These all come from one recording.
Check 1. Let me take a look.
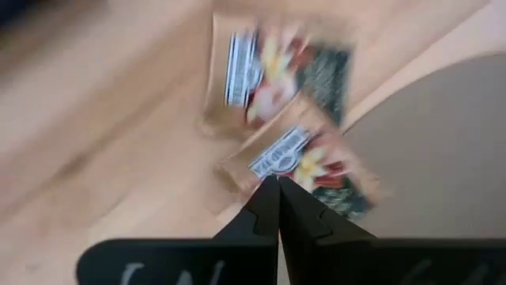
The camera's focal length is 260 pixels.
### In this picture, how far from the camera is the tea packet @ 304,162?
The tea packet @ 304,162 lies at roughly 13.3 centimeters from the camera.

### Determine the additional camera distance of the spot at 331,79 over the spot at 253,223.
The range offset of the spot at 331,79 beyond the spot at 253,223 is 6.8 centimeters.

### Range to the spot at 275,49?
Along the camera's viewing axis, the spot at 275,49 is 12.8 centimeters out.

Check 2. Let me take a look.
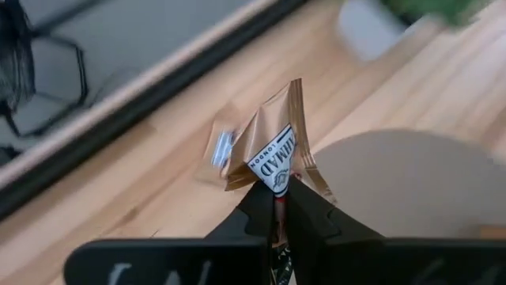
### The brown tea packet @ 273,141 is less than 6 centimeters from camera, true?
No

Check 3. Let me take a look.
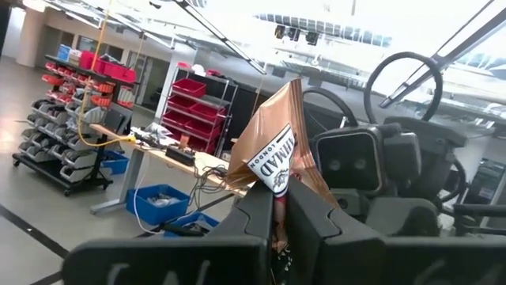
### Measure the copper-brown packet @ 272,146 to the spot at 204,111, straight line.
A string stretched from the copper-brown packet @ 272,146 to the spot at 204,111 would measure 509.6 centimeters.

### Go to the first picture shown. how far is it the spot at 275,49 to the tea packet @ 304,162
The vector from the spot at 275,49 to the tea packet @ 304,162 has a length of 5.9 centimeters.

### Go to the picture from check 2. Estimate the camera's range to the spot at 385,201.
The estimated depth of the spot at 385,201 from the camera is 25.2 centimeters.

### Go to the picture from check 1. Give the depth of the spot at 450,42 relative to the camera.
The spot at 450,42 is at a depth of 14.1 centimeters.

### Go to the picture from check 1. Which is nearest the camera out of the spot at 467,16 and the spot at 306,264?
Of the spot at 467,16 and the spot at 306,264, the lower depth value goes to the spot at 306,264.

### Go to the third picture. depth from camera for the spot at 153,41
The distance between the lens and the spot at 153,41 is 541.2 centimeters.

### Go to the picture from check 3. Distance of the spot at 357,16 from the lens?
Relative to the camera, the spot at 357,16 sits at a depth of 333.3 centimeters.

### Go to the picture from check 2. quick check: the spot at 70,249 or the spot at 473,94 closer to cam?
Checking the spot at 70,249 against the spot at 473,94, the one with less depth is the spot at 70,249.

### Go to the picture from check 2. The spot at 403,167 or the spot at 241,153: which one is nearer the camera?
Of the spot at 403,167 and the spot at 241,153, the lower depth value goes to the spot at 241,153.

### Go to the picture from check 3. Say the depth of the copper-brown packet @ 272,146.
The camera is separated from the copper-brown packet @ 272,146 by 9.7 centimeters.

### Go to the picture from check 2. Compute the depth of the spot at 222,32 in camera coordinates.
From the lens, the spot at 222,32 is about 26.9 centimeters away.

